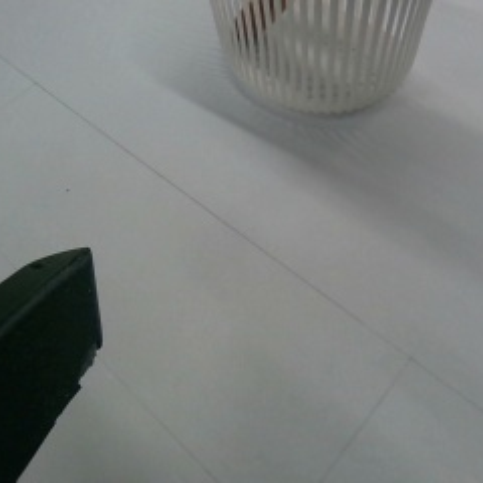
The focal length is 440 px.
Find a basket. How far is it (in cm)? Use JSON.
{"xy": [320, 51], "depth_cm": 22.5}
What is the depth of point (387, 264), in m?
0.22
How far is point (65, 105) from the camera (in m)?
0.29
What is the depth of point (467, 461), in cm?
17.5
